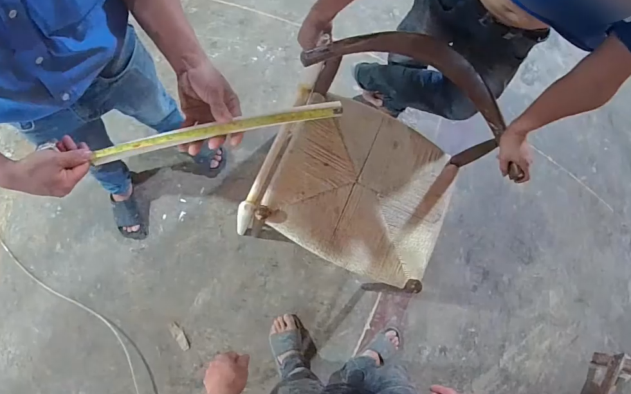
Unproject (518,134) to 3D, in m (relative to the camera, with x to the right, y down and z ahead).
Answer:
(0.426, -0.146, 0.743)

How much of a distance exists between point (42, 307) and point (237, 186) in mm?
949

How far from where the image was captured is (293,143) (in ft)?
3.251

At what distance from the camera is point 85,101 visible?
620 mm

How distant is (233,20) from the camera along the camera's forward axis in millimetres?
1557

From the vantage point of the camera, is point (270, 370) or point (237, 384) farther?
point (270, 370)

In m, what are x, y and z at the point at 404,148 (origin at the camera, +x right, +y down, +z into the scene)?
(0.250, -0.141, 1.083)

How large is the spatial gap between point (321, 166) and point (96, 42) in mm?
633

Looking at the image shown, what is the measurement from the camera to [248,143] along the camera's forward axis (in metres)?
1.436

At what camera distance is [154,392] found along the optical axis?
1.271 metres

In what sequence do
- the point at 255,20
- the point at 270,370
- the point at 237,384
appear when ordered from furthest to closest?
the point at 255,20 → the point at 270,370 → the point at 237,384

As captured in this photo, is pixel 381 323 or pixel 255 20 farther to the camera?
pixel 255 20

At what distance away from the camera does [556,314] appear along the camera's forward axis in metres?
1.625

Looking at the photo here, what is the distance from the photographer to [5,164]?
1.369ft

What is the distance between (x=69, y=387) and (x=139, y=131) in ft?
3.549

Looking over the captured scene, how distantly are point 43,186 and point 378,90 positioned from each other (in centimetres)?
119.1

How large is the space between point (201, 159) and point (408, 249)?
0.790 metres

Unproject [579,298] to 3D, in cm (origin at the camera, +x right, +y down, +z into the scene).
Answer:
(140.7, 43.4, 167.6)

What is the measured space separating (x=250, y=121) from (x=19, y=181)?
335mm

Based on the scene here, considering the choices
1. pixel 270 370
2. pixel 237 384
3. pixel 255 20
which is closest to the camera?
pixel 237 384

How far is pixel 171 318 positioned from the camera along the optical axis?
1322 mm

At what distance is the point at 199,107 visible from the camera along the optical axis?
576 millimetres
